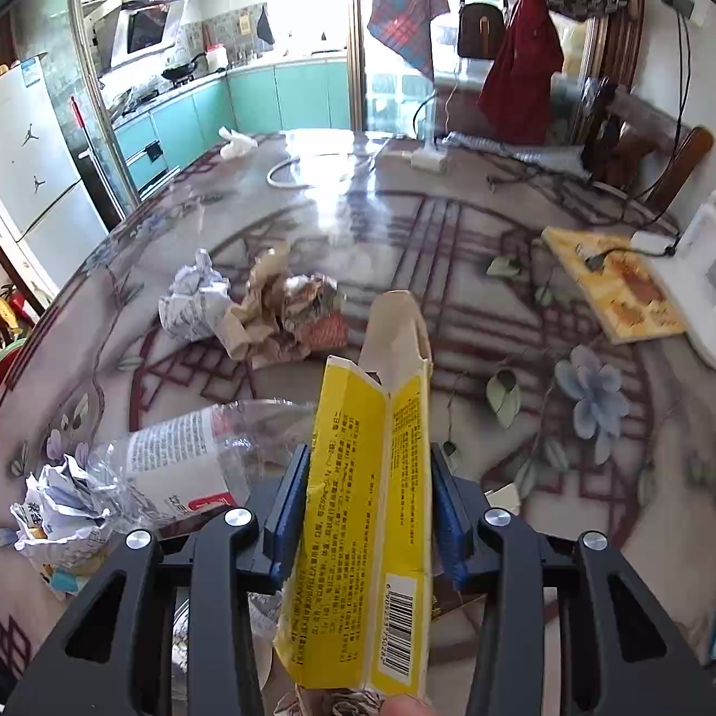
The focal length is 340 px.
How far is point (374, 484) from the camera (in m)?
0.104
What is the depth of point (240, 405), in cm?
16.7
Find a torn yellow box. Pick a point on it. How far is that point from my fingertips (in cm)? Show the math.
Where the fingertips would meet: pixel (368, 464), depth ≈ 12.9 cm
Torn yellow box: pixel (357, 602), depth ≈ 8.2 cm
Forward = object depth - fingertip depth = 8.2 - 12.9 = -4.7 cm
Right of the fingertips ≈ -0.4 cm
Down from the fingertips ≈ 3.1 cm
Distance = √(forward² + right² + down²) = √((-4.7)² + (-0.4)² + 3.1²) = 5.6 cm
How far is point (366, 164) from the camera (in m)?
0.405
